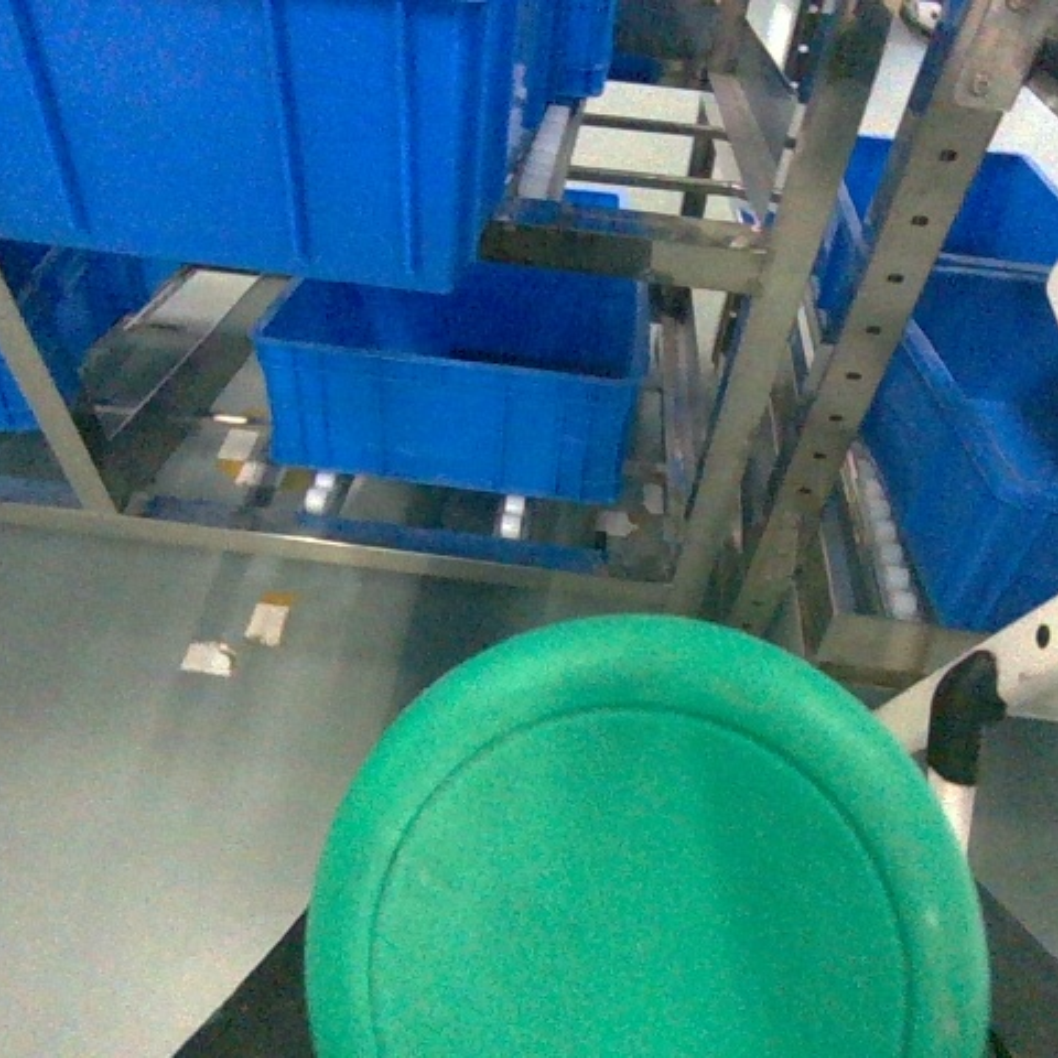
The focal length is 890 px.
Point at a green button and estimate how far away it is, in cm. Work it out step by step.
Location: (649, 862)
Edges: (329, 836), (953, 836)
Size in the image = 953 - 329 = 624 px
Actual size ~ 4.6 cm
Depth = focal length * actual size / size in the image = 890 * 4.6 / 624 = 6.6 cm
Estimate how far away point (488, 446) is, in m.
1.01
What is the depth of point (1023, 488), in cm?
73.3
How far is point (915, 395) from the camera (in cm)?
90.6
